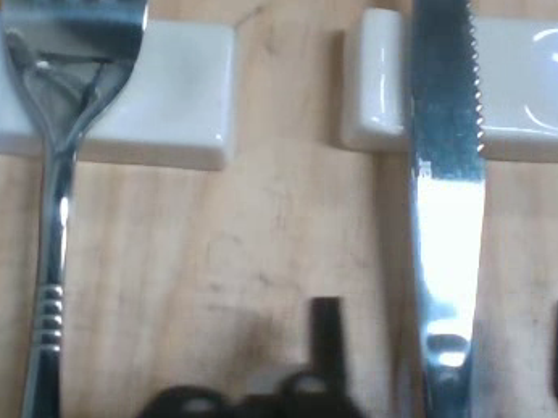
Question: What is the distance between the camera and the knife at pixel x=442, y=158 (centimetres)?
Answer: 22.5 centimetres

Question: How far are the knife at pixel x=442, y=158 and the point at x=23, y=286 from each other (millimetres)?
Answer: 102 millimetres

